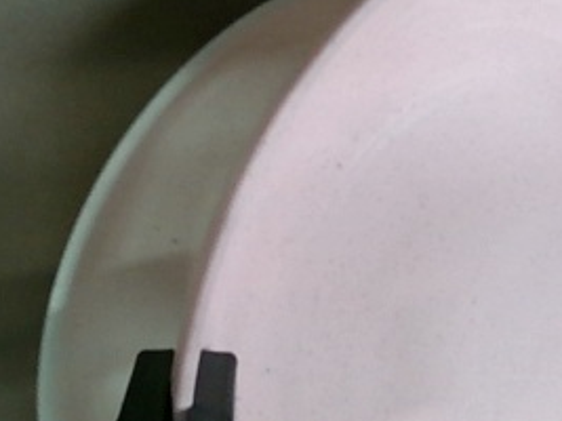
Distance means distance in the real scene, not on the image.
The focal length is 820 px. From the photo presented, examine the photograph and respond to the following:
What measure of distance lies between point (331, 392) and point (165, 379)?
51 mm

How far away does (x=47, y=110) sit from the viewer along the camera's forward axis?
0.586 ft

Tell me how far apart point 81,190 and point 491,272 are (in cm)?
10.1

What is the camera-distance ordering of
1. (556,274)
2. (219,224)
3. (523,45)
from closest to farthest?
(219,224)
(523,45)
(556,274)

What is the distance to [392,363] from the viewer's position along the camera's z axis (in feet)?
0.647

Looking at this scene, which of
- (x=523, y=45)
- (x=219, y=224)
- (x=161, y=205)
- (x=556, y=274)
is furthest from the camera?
(x=556, y=274)

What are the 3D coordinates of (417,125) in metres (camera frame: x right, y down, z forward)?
(0.030, -0.019, 0.183)

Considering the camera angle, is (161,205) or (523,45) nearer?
(161,205)

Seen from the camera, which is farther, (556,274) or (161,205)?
(556,274)

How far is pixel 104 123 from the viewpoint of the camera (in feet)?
0.610

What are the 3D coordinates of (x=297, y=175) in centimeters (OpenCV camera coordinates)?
(0.3, -0.7, 17.0)

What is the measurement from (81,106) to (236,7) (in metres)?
0.045

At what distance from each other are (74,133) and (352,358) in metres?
0.081

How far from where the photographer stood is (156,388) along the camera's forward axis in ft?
0.485

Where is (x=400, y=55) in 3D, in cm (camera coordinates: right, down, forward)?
(2.5, -3.3, 17.1)

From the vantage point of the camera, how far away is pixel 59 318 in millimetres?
171

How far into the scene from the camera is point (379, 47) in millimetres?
167

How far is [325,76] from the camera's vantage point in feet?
0.538

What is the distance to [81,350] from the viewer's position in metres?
0.167

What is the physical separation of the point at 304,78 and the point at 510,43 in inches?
2.84

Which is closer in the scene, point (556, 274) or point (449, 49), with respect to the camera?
point (449, 49)

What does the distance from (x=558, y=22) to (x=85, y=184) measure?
0.114 metres

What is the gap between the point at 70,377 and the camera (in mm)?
168
